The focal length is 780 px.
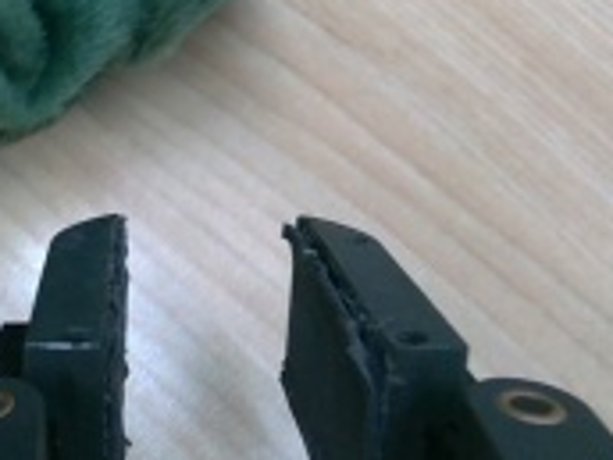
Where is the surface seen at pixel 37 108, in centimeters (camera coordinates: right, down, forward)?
(-4.4, -2.0, 12.2)

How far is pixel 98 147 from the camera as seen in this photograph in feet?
0.462

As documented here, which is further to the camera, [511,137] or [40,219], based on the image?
[511,137]

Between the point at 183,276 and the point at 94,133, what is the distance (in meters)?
0.032

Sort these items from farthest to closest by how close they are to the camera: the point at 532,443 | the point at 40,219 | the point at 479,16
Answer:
the point at 479,16 > the point at 40,219 > the point at 532,443

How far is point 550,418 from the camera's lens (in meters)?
0.074

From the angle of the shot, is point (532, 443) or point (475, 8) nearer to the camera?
point (532, 443)

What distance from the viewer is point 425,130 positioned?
0.163 metres

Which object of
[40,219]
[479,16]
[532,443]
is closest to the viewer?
[532,443]

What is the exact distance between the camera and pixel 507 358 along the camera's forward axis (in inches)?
5.82

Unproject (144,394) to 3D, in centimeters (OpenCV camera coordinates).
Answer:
(-2.7, 2.7, 12.5)

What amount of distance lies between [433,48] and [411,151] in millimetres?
26

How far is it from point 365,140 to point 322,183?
0.045 feet

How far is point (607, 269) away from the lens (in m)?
0.162

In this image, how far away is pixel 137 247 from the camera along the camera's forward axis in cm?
13.5

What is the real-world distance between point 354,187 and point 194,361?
0.155 feet

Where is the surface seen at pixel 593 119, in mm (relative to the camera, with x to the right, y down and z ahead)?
(58, -23, 176)

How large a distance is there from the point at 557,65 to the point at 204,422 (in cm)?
10.9

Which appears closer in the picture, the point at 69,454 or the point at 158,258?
the point at 69,454

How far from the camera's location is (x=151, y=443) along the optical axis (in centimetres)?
12.3

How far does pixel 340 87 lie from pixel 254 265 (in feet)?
0.144

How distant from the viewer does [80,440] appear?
0.073 m

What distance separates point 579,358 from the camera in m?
0.152
